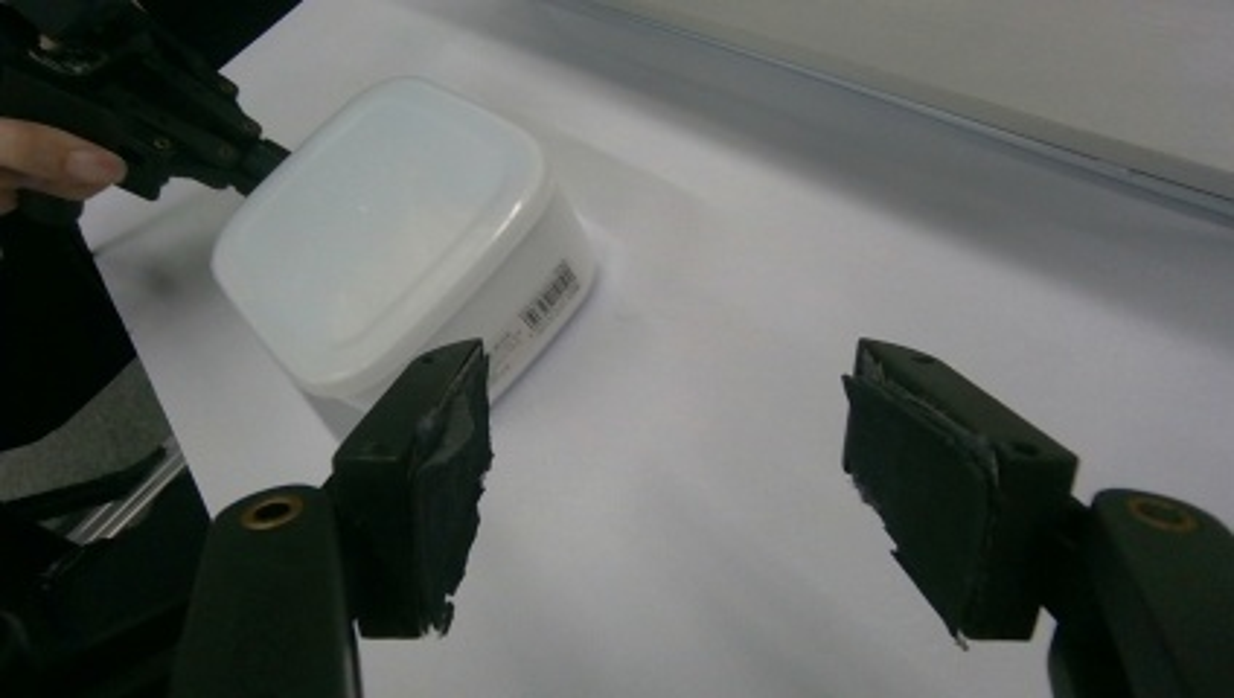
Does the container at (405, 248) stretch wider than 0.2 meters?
no
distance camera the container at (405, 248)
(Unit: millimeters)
208 millimeters
